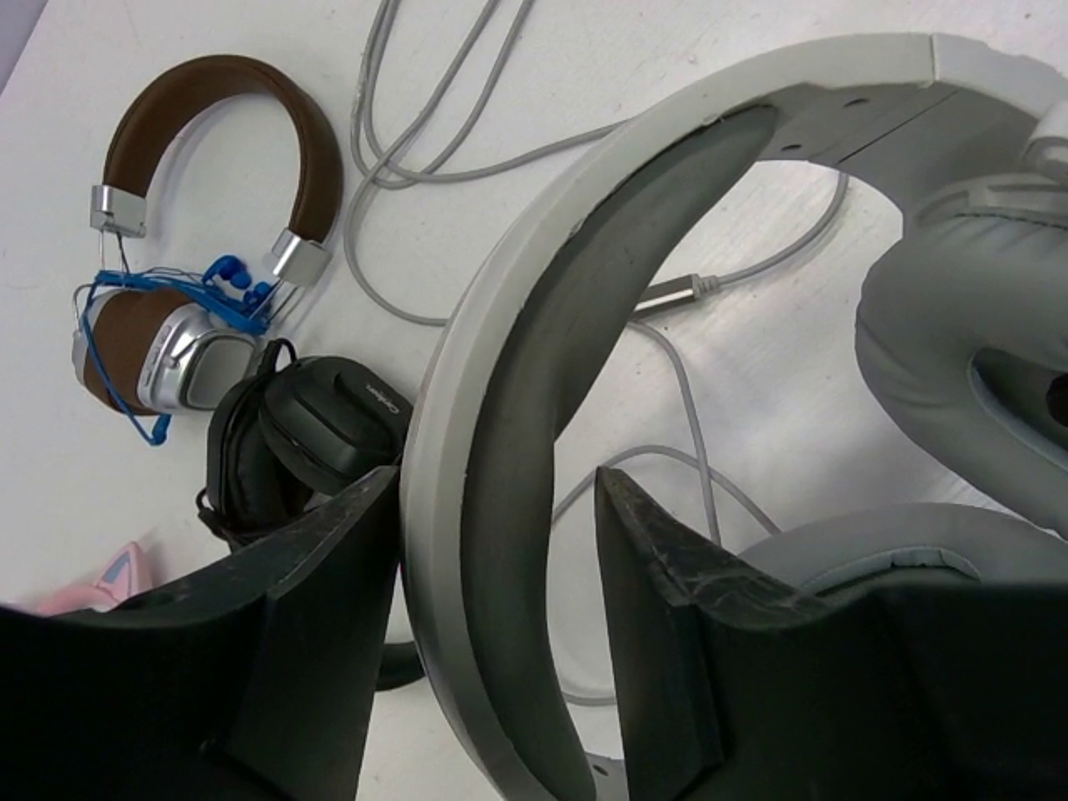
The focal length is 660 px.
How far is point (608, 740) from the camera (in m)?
0.344
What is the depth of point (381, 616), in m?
0.128
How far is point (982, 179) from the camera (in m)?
0.123
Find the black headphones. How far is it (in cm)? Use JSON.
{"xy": [302, 429], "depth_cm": 31.5}
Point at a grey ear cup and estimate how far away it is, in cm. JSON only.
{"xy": [962, 321], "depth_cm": 12.7}
